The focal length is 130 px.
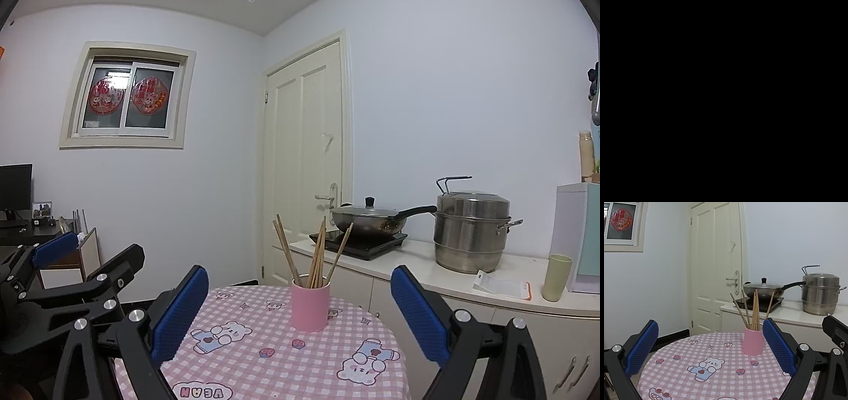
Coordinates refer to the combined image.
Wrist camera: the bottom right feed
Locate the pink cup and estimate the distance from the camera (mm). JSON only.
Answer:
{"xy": [753, 341], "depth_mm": 461}

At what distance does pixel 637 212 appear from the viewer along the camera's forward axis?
1.18m

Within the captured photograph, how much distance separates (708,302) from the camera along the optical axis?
5.533 feet

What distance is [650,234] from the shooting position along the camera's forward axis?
1337 mm

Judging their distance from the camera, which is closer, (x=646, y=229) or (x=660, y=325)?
(x=646, y=229)

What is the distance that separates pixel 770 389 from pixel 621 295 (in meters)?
1.61

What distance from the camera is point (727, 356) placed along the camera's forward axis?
474mm

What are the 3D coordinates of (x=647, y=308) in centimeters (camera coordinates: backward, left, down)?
(-149.1, 98.1, 12.9)

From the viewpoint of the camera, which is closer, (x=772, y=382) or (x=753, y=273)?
(x=772, y=382)

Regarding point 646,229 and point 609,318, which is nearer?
point 609,318

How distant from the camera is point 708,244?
153.8 cm

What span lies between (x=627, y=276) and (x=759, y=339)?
1515mm

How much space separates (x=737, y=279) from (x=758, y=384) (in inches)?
44.99

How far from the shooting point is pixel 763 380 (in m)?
0.34

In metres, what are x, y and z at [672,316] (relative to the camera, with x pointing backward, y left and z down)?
(-1.809, 0.750, 0.245)

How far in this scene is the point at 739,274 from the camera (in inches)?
52.79

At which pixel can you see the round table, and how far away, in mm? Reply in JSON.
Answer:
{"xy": [688, 386], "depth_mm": 307}

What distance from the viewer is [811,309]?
69.6cm

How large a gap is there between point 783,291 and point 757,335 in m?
0.53
